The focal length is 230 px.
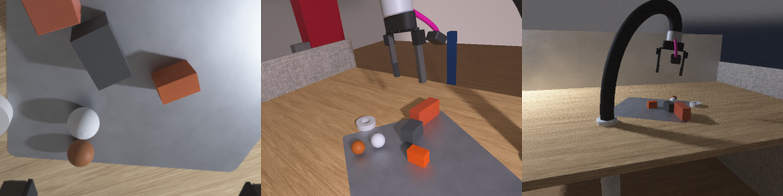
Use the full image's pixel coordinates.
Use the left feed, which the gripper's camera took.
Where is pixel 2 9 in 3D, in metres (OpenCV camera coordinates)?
(-0.133, -0.092, 0.236)

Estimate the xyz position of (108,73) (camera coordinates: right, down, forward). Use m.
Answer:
(-0.023, -0.026, 0.248)

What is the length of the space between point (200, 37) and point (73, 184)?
323mm

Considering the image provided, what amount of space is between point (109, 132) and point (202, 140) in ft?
0.525

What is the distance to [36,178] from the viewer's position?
0.391 meters

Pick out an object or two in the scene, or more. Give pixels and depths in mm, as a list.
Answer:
- block (100, 51): 233 mm
- ball (83, 123): 290 mm

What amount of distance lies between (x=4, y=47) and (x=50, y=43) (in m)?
0.052

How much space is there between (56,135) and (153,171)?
19.1cm

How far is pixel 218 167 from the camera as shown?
0.450 m

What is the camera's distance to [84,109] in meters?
0.302

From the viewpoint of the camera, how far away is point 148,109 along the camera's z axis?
1.122ft

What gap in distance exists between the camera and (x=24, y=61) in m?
0.271

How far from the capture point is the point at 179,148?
1.318ft

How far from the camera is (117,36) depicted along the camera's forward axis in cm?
27.2

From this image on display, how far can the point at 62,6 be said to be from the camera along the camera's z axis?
189 mm
